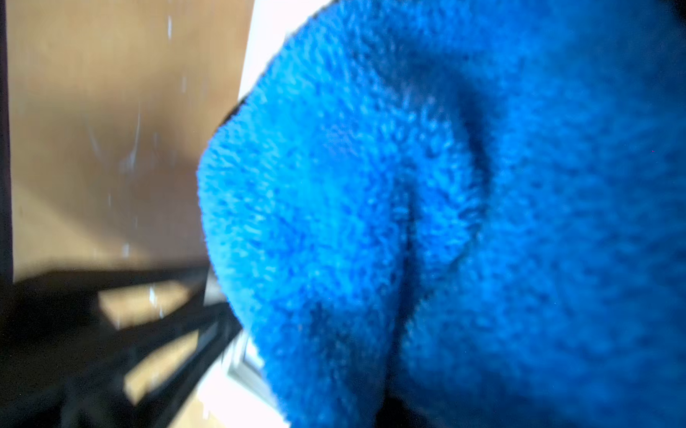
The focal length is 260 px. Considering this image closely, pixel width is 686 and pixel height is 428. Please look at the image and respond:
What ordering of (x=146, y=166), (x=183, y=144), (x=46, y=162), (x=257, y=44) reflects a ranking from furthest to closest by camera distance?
(x=46, y=162) → (x=146, y=166) → (x=183, y=144) → (x=257, y=44)

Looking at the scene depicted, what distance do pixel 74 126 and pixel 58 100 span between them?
0.042 meters

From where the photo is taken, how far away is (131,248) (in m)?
0.198

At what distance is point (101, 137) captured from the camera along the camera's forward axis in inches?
8.14

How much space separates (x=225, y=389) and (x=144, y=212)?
131 mm

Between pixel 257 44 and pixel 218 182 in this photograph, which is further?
pixel 257 44

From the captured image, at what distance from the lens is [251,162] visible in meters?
0.063

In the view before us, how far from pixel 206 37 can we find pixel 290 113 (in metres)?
0.132

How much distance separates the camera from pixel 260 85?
0.063m

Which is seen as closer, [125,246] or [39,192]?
[125,246]

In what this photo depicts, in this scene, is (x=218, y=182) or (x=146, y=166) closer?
(x=218, y=182)

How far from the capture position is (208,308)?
11.6 centimetres

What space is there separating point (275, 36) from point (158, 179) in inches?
4.94

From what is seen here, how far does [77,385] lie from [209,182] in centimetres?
7.9

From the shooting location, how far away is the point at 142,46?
174 millimetres

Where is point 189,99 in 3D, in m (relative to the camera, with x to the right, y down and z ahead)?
(-0.097, -0.067, 0.156)

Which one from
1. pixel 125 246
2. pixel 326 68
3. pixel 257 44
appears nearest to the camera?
pixel 326 68

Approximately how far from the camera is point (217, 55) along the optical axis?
14.2 centimetres

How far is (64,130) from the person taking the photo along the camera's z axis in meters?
0.235

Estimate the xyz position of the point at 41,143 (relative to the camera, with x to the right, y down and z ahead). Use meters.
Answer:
(-0.324, -0.071, 0.261)

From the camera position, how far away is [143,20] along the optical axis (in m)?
0.171

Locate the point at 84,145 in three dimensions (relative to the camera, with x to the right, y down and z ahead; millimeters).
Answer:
(-233, -57, 220)

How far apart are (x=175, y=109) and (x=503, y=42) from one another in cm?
18.1
